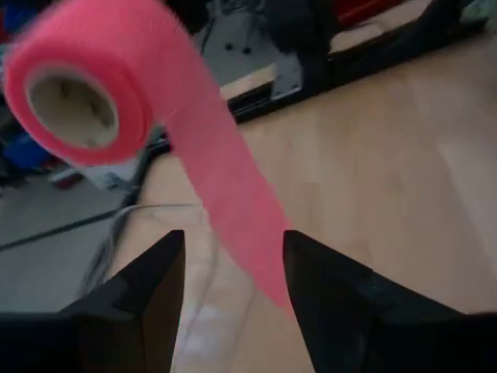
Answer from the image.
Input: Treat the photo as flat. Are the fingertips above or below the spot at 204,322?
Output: above
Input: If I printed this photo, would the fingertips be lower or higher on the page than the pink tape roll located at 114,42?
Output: lower
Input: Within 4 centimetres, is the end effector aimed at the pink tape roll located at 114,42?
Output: no
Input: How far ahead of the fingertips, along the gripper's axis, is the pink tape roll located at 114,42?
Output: approx. 0.6 centimetres
